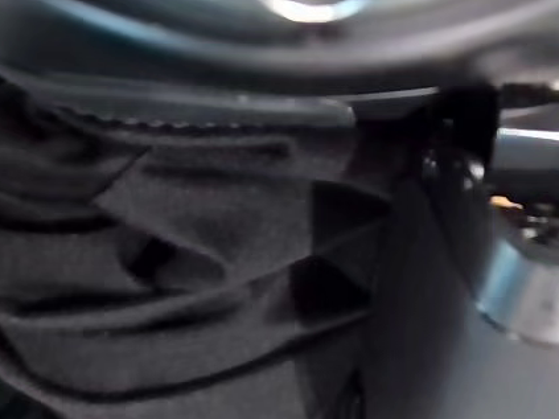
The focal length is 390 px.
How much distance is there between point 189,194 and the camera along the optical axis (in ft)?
0.231

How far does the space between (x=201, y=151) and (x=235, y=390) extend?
55 mm

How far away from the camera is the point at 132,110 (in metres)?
0.066

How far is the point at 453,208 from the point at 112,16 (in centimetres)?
5.1

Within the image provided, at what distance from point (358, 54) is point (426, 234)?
0.027 m

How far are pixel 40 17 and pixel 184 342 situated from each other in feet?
0.201

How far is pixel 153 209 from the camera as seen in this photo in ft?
0.232

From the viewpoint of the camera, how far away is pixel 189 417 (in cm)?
9.3

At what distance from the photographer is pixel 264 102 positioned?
0.062m

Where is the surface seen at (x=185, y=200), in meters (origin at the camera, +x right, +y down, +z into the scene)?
(-0.016, -0.001, 0.071)

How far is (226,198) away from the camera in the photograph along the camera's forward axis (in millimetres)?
71

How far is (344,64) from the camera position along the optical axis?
0.055 metres

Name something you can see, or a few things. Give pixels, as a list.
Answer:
- black garment [136,311]

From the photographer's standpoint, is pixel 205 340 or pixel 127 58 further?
pixel 205 340

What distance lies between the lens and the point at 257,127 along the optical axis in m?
0.067

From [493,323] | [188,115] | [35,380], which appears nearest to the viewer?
[493,323]

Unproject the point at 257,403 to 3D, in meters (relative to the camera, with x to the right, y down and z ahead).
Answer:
(-0.005, 0.045, 0.091)

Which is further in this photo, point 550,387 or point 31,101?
point 31,101
